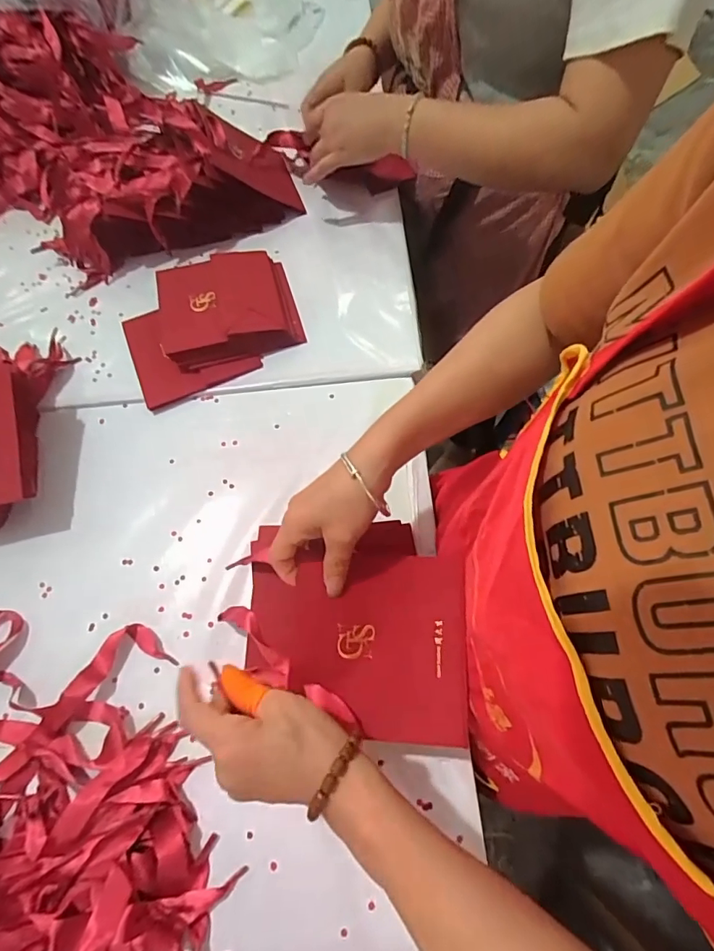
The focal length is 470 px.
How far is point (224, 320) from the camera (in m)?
0.544
